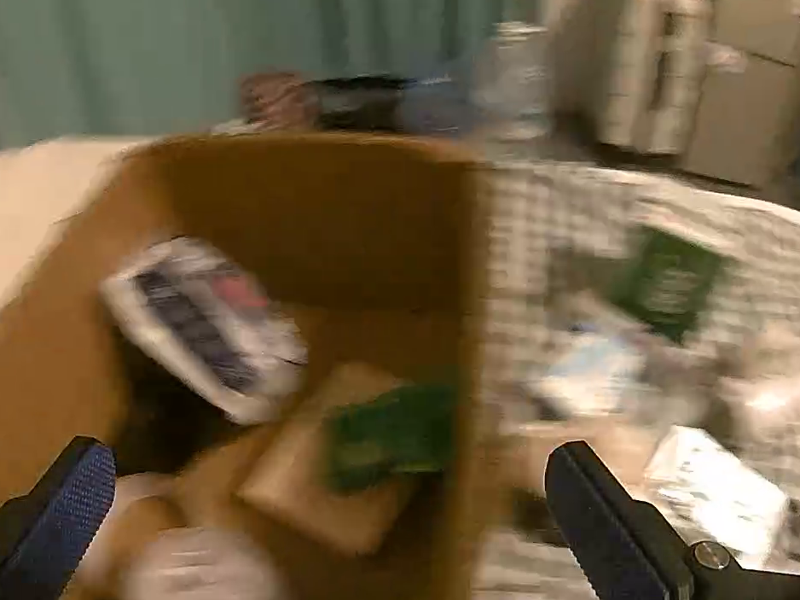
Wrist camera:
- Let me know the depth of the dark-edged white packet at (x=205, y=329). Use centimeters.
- Approximately 31.3 centimeters.
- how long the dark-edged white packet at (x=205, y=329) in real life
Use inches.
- Somewhere around 5.4 inches.
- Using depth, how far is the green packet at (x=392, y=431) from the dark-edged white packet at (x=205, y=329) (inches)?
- They're about 5.0 inches apart.
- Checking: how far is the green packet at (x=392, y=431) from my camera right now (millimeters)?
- Around 300 millimeters.
